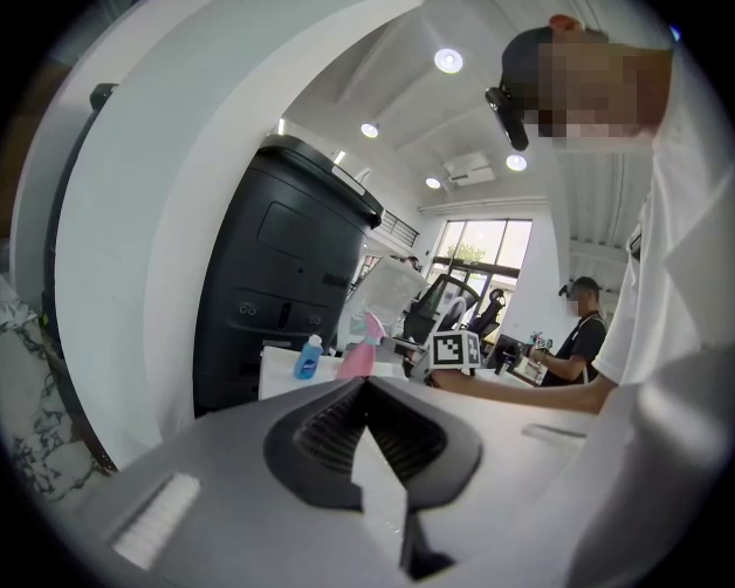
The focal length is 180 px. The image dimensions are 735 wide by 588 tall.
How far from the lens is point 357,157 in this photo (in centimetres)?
493.7

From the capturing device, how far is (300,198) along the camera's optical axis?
446 mm

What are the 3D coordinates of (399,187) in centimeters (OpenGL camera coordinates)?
(120.0, 396.0, -592.6)

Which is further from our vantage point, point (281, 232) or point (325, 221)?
point (325, 221)

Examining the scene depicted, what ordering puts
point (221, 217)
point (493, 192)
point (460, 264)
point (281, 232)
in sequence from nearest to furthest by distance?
point (221, 217), point (281, 232), point (493, 192), point (460, 264)

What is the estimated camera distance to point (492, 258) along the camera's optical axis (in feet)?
15.012

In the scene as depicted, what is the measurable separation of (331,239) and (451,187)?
21.644ft

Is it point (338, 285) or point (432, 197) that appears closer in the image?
point (338, 285)

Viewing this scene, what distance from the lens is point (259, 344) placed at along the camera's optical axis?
19.29 inches

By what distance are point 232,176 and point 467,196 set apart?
6.426 metres

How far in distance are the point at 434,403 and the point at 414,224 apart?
7501mm

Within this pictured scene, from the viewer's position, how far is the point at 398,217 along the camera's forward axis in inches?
247.49

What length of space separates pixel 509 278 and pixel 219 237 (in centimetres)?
569.5

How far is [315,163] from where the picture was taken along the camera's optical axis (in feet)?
1.251

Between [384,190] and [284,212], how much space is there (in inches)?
251.12

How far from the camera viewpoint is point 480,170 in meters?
3.841

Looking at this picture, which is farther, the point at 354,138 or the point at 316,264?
the point at 354,138

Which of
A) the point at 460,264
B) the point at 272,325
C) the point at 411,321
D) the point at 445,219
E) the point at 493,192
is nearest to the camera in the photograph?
the point at 272,325

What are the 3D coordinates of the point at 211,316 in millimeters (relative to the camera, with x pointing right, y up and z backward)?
(-427, -63, -387)

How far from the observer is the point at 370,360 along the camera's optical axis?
1.388 feet

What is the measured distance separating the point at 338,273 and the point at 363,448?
51.8 centimetres

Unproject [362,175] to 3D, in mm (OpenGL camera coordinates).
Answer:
(-183, 4095, -5375)

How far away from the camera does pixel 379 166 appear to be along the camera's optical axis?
518.2 cm
